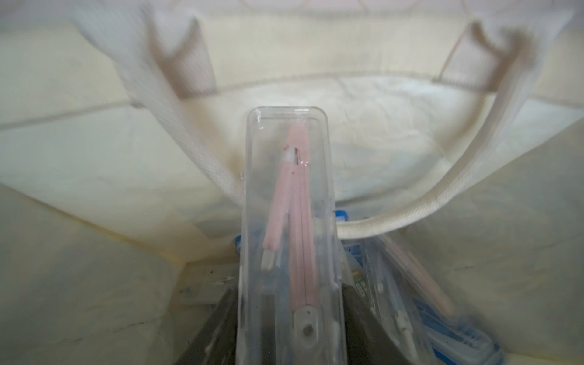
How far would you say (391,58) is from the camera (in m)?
0.10

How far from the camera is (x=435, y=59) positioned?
0.10 meters

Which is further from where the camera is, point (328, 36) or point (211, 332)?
point (328, 36)

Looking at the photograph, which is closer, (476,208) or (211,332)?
(211,332)

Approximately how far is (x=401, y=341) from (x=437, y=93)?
0.19 metres

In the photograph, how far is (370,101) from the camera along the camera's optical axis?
0.12m

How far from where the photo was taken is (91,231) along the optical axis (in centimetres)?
14.0

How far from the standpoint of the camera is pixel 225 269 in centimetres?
29.1

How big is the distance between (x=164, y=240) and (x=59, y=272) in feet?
0.28

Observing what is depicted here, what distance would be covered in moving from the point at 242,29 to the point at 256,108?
0.03m

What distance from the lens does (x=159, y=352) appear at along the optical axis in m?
0.21

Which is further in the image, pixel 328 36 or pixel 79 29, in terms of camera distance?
pixel 328 36

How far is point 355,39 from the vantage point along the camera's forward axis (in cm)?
9.0

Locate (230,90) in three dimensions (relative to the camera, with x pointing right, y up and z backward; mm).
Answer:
(-27, 39, -93)

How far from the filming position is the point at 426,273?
0.758 ft

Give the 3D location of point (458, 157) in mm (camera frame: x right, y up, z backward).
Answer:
(126, 17, -152)

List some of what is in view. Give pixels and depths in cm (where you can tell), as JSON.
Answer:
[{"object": "bag", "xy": [95, 158], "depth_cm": 10.1}, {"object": "rope handle", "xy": [442, 196]}]

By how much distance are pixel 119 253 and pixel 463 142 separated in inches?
10.65
